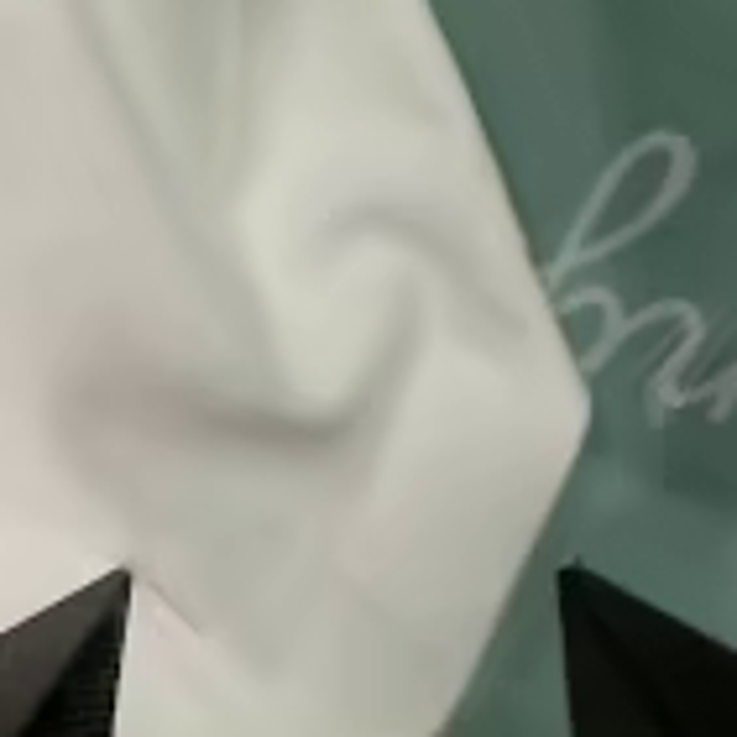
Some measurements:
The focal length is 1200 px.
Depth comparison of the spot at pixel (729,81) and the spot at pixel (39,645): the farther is the spot at pixel (39,645).
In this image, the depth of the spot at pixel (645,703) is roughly 160 mm.
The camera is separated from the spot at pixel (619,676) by 169 mm.
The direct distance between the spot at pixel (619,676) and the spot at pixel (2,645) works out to 85 mm.
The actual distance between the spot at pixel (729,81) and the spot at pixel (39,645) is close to 110 mm.
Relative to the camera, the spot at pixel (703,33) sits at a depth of 132 mm.
